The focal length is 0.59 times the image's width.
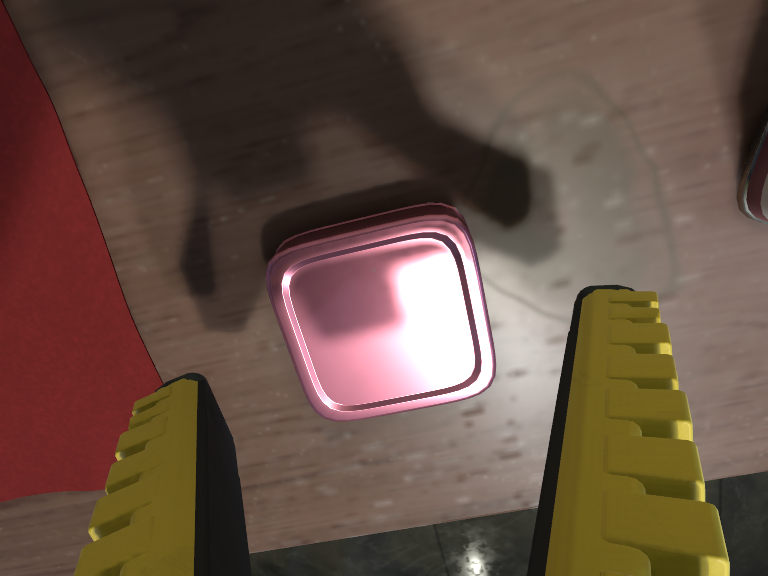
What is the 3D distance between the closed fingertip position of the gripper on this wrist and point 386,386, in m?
0.045

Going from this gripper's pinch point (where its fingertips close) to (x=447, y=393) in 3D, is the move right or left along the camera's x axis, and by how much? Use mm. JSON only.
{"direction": "right", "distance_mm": 22}

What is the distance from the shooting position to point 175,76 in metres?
0.158

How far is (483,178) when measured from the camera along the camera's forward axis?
0.167 m

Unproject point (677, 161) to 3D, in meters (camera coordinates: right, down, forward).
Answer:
(0.104, -0.045, 0.164)

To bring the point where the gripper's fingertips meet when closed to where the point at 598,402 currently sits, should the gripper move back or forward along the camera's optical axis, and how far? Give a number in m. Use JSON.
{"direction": "back", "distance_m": 0.056}

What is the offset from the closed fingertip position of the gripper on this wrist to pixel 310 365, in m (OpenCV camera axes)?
(-0.031, 0.004, 0.040)

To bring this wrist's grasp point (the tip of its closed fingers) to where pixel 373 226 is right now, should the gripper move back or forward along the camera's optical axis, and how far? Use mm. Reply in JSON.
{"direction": "forward", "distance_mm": 20}

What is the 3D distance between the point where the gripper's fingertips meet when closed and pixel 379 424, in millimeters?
79

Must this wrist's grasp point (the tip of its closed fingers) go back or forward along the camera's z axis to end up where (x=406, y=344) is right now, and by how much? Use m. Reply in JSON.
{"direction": "forward", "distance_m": 0.036}

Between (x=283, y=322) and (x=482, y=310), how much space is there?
7.3cm

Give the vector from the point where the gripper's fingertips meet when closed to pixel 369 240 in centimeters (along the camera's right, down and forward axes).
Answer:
(-0.7, -4.2, 2.1)

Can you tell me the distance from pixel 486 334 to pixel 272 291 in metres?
0.079

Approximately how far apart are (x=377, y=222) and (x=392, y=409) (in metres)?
0.075

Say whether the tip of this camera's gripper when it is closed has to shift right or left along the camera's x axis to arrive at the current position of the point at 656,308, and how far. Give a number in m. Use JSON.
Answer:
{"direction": "right", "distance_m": 0.060}

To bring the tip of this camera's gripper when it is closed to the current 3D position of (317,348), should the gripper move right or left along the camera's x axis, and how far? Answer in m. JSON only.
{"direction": "left", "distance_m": 0.028}

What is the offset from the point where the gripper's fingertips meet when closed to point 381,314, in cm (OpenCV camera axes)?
(-0.3, -1.6, 3.1)

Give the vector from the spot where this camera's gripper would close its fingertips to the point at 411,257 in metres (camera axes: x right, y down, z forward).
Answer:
(0.007, -0.036, 0.023)

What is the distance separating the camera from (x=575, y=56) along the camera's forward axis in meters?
0.153

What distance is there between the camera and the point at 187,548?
77 millimetres
